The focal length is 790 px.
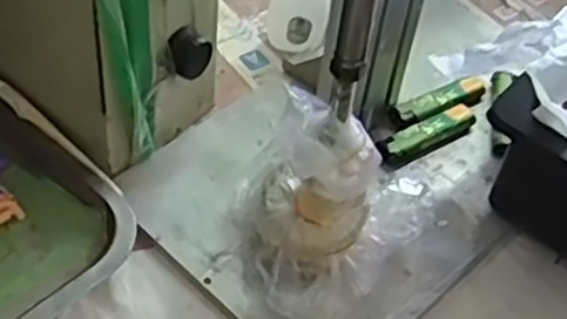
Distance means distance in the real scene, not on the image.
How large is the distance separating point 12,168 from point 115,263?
111 millimetres

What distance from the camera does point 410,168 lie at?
1.783 feet

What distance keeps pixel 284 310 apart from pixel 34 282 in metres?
0.147

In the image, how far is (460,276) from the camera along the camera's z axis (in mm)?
492

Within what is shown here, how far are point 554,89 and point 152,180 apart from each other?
0.258 meters

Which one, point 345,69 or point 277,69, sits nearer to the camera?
point 345,69

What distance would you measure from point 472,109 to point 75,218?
30.5 cm

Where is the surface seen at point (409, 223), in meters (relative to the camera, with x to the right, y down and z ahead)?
(0.077, 0.039, 0.490)

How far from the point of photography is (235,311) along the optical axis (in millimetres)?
464

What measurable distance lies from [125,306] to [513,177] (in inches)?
9.72

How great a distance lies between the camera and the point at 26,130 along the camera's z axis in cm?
51.5

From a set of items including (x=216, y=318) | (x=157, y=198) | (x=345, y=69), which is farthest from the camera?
(x=157, y=198)

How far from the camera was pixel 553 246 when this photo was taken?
506 millimetres

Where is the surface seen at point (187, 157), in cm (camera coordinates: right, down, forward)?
(-6.6, -0.1, 54.3)

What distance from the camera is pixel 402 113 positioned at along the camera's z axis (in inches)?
22.42

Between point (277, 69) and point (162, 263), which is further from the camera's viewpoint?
point (277, 69)

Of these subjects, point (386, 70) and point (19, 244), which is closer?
point (19, 244)

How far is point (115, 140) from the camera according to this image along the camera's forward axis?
0.499 m

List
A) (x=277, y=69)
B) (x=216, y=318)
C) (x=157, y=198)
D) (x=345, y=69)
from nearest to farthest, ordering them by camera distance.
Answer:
(x=345, y=69)
(x=216, y=318)
(x=157, y=198)
(x=277, y=69)

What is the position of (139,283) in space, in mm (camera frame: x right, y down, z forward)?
(-87, 75, 477)

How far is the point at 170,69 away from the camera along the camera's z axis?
0.497m

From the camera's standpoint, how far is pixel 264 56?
62.8 cm

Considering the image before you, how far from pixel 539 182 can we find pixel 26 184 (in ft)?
1.037
